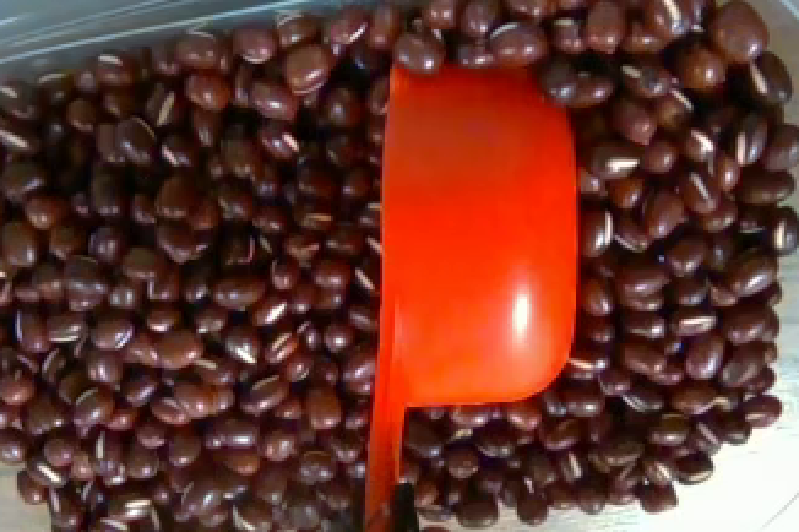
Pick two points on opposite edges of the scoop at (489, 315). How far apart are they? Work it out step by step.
Physical size: about 2.9 cm
Edge pixels: (380, 310), (571, 320)
Apparent size = sqrt((571 - 380)^2 + (320 - 310)^2) = 191 px
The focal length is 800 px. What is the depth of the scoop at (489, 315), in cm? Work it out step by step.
Depth = focal length * physical size / apparent size = 800 * 2.9 / 191 = 12.1 cm
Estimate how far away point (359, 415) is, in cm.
13.5
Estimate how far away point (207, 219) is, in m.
0.128
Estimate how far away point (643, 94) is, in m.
0.118
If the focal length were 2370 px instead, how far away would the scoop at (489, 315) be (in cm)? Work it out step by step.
Depth = focal length * physical size / apparent size = 2370 * 2.9 / 191 = 36.0 cm
